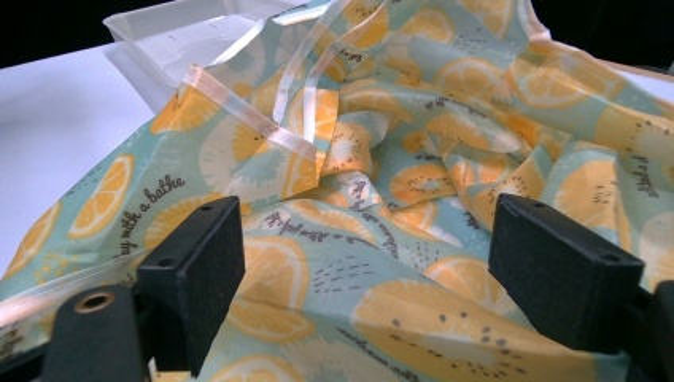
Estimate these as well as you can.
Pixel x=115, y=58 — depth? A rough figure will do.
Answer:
457 mm from the camera.
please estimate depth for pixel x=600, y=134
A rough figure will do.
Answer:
Looks like 143 mm.
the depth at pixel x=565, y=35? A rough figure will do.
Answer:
About 1550 mm.
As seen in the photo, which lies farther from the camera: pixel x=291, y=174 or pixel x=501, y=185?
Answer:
The more distant is pixel x=501, y=185.
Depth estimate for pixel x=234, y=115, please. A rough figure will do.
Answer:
It's about 138 mm away.
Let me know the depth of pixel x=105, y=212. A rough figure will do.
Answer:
Around 127 mm.
